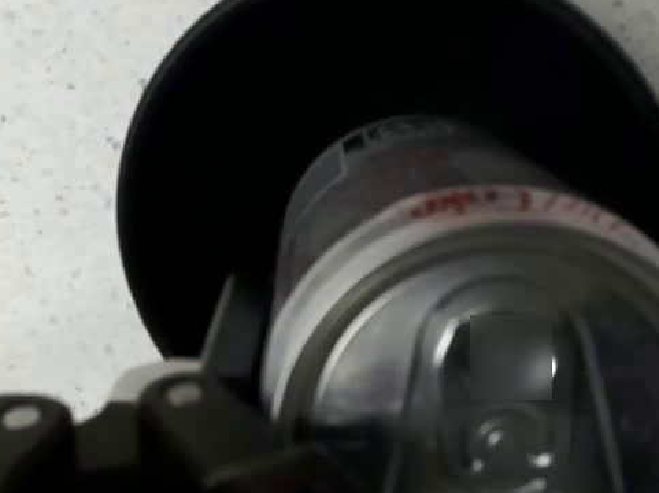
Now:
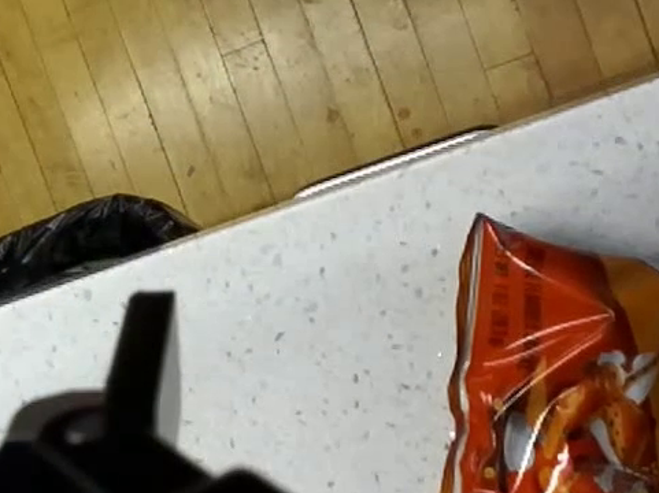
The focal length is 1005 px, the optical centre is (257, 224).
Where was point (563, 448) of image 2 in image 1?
out of view
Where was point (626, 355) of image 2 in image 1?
out of view
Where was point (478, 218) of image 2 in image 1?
out of view
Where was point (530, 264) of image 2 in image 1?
out of view
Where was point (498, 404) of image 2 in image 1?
out of view
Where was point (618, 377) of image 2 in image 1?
out of view
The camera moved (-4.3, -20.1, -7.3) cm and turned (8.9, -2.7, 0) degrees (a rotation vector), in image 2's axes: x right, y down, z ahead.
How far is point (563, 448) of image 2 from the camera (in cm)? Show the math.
Same point in image 1: out of view, so can't triangulate
Depth by eye ≈ 27.8 cm
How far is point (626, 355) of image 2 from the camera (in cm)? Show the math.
Same point in image 1: out of view, so can't triangulate
Depth by eye ≈ 27.5 cm
